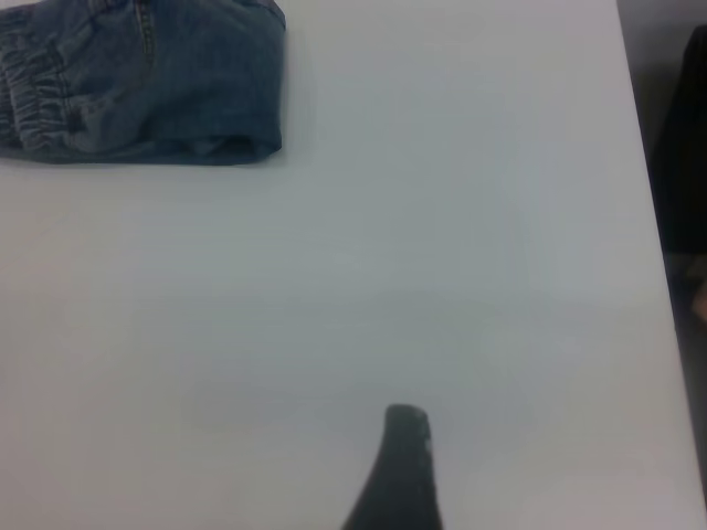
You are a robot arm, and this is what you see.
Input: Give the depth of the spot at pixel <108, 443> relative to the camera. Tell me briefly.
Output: Roughly 401 mm.
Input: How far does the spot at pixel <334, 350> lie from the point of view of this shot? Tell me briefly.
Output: 427 mm, roughly.
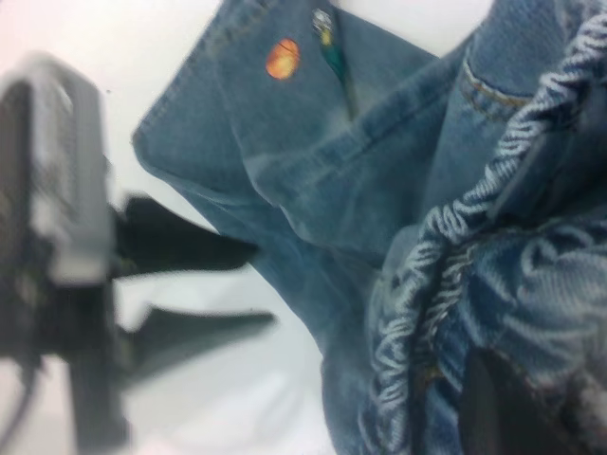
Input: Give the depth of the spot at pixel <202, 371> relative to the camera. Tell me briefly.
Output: Roughly 413 mm.
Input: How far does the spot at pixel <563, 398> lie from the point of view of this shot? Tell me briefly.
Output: 108 mm, roughly.
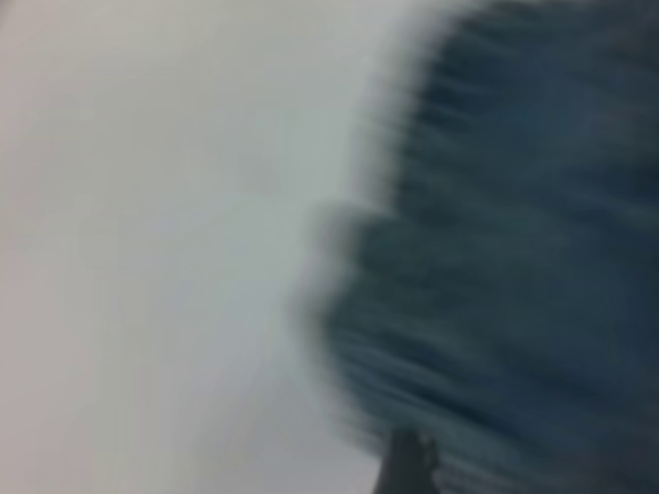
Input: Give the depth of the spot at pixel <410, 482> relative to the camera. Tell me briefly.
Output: Roughly 106 mm.
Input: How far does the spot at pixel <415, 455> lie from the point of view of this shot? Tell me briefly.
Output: 114 mm, roughly.
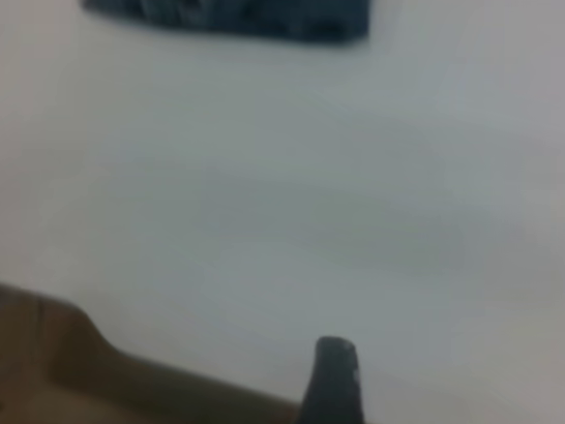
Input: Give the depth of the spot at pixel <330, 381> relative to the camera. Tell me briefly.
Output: Roughly 106 mm.
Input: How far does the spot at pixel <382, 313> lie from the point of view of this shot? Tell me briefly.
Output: 433 mm, roughly.
